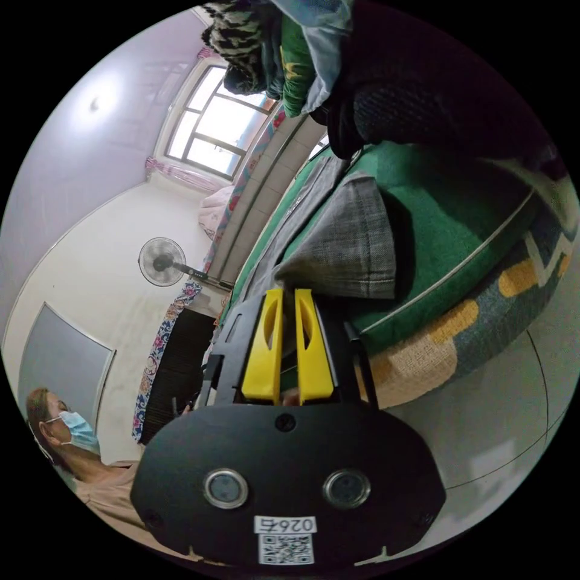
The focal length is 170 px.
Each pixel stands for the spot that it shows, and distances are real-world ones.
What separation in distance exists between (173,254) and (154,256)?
0.601 feet

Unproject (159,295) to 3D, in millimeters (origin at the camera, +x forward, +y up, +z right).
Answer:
(1521, 1, -1451)

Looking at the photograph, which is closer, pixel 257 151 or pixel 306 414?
pixel 306 414

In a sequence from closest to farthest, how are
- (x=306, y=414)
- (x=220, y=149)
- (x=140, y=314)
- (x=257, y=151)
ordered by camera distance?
(x=306, y=414) < (x=257, y=151) < (x=140, y=314) < (x=220, y=149)

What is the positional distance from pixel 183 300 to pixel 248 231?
3.262 ft

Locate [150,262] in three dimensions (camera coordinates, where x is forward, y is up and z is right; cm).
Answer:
(121.1, 29.8, -130.3)

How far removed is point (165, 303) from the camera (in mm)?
1523

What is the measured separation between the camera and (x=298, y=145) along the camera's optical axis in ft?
2.97

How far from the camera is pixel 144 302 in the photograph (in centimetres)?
138.1

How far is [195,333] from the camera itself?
148.5 centimetres

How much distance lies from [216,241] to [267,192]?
69.7 centimetres

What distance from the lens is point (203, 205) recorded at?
224.0 centimetres

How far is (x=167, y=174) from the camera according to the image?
218.4 cm

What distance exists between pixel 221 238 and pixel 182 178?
2.25m

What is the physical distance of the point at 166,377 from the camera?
1142 millimetres

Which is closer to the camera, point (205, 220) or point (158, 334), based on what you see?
point (158, 334)

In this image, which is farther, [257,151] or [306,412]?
[257,151]

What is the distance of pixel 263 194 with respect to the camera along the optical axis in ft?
3.88

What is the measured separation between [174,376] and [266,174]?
1.82 m

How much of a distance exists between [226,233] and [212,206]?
4.011 ft

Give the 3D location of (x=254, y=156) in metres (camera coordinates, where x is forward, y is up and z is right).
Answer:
(0.964, 1.000, -0.280)

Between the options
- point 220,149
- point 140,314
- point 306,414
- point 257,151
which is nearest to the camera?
point 306,414

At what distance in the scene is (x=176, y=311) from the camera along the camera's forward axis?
1.48 m
